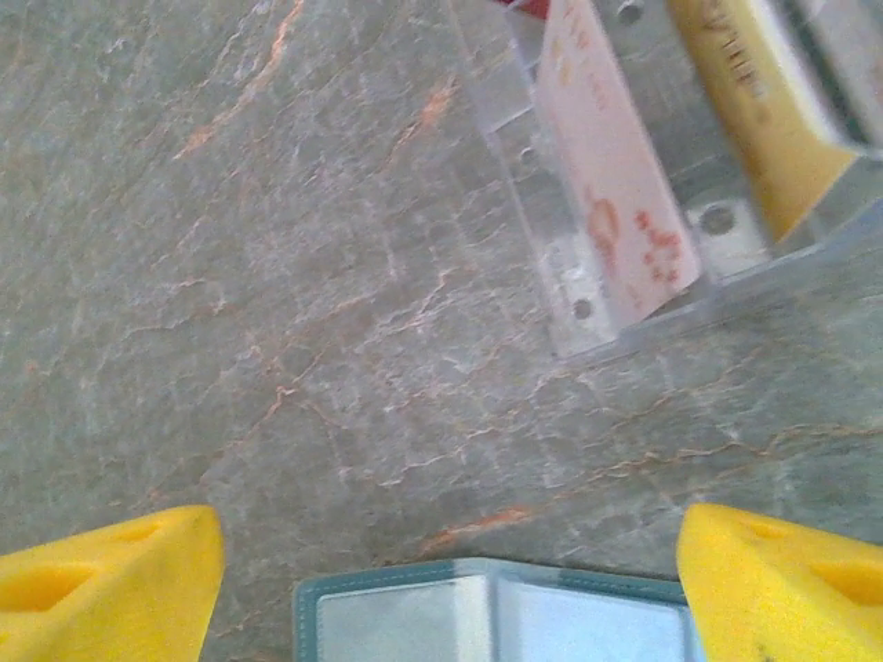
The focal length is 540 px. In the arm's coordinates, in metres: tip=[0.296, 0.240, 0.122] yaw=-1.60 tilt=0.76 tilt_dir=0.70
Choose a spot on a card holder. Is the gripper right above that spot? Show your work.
Card holder: pixel (490, 618)
Where the gripper would land: (616, 453)
Offset right in the image ≈ -0.048 m
Offset up in the image ≈ -0.064 m
Image right, in the arm's axes = (cos(yaw), sin(yaw)) = (cos(-1.60), sin(-1.60)) = (-0.029, -1.000)
Image up, in the arm's axes = (-sin(yaw), cos(yaw)) = (1.000, -0.029)
Move = offset right × image right + offset up × image up = -0.048 × (-0.029, -1.000) + (-0.064) × (1.000, -0.029) = (-0.063, 0.050) m
Target = tip + move = (0.296, 0.240) + (-0.063, 0.050) = (0.233, 0.290) m
Length of the move = √((-0.063)² + 0.050²) = 0.080 m
Lined up (within 0.02 m)? 0.080 ≥ 0.02, so no
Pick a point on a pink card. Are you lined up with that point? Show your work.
Pink card: pixel (607, 179)
Where the gripper would land: (616, 453)
Offset right in the image ≈ 0.014 m
Offset up in the image ≈ 0.077 m
Image right, in the arm's axes = (cos(yaw), sin(yaw)) = (cos(-1.60), sin(-1.60)) = (-0.029, -1.000)
Image up, in the arm's axes = (-sin(yaw), cos(yaw)) = (1.000, -0.029)
Move = offset right × image right + offset up × image up = 0.014 × (-0.029, -1.000) + 0.077 × (1.000, -0.029) = (0.077, -0.016) m
Target = tip + move = (0.296, 0.240) + (0.077, -0.016) = (0.373, 0.224) m
Length of the move = √(0.077² + (-0.016)²) = 0.079 m
Lined up (within 0.02 m)? 0.079 ≥ 0.02, so no
